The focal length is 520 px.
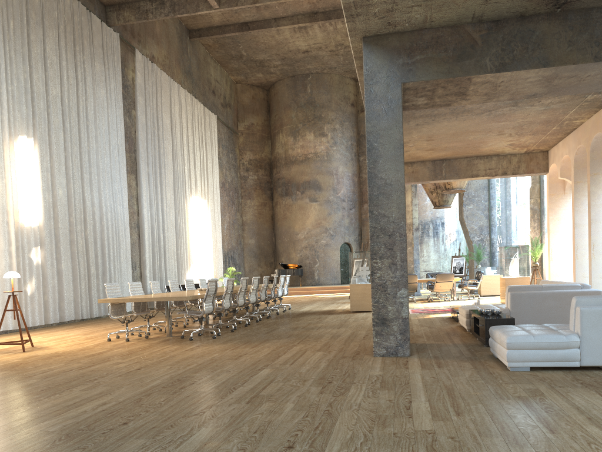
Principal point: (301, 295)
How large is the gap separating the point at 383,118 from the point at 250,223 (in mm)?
23027

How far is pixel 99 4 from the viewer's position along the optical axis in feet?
50.2

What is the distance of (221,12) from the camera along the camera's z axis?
20.6 metres

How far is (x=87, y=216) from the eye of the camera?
1409cm

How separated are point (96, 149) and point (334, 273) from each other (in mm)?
15540

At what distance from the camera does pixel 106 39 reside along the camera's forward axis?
15365mm

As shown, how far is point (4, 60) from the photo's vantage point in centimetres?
1121

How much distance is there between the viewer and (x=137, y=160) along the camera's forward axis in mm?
17167

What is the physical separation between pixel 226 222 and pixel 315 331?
17.6m

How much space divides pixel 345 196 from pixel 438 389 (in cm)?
2431

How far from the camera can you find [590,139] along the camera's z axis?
10.1 m

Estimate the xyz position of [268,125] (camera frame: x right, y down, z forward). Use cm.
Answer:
(-187, -974, 2958)

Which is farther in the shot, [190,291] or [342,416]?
[190,291]

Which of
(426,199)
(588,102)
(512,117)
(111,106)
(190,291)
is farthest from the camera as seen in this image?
(426,199)

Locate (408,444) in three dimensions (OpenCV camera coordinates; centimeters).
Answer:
(65, 90, 313)

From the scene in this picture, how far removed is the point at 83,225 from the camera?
45.5ft

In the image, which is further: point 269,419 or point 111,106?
point 111,106

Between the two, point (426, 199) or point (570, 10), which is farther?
point (426, 199)

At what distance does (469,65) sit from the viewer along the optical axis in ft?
19.6

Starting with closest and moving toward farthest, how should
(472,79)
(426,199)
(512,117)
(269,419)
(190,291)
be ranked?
(269,419) → (472,79) → (512,117) → (190,291) → (426,199)

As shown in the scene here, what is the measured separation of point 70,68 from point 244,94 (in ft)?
52.6

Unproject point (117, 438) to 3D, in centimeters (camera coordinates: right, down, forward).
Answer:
(-124, 96, 350)

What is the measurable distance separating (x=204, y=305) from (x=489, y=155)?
8657 millimetres
